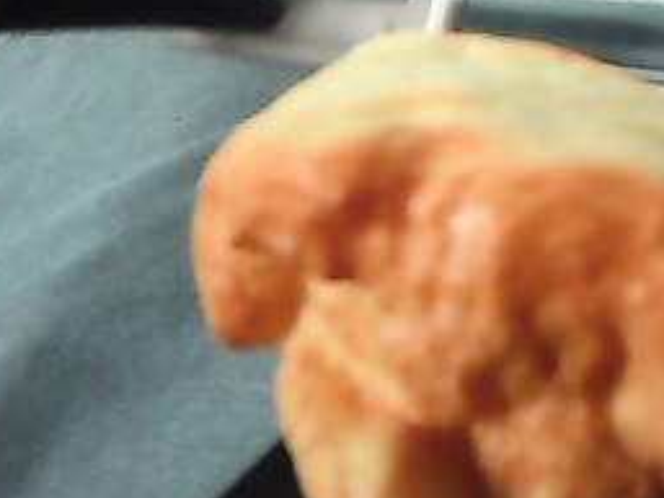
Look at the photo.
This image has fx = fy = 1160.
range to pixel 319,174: 3.3 inches
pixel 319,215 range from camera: 3.3 inches
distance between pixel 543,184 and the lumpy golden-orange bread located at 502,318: 0.4 inches
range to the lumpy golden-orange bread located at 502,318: 3.1 inches
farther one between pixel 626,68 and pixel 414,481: pixel 626,68
